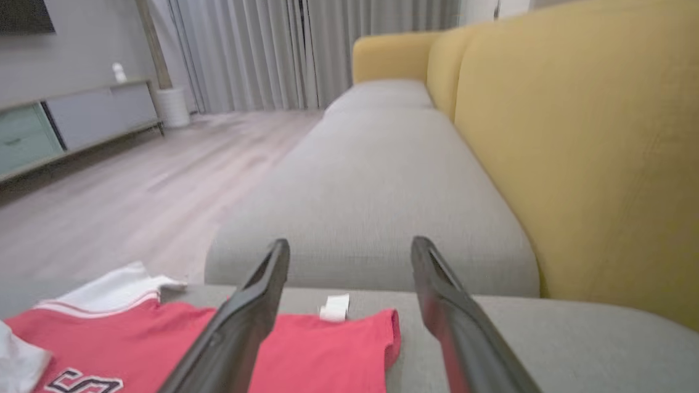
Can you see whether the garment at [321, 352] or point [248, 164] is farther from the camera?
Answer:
point [248, 164]
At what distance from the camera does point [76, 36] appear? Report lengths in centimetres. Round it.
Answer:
229 centimetres
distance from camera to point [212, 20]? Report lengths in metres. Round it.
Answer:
3.27 metres
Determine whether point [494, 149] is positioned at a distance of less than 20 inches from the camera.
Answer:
no
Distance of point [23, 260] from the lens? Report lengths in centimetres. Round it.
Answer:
109 centimetres
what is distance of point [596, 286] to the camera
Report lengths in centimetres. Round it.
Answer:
40 centimetres
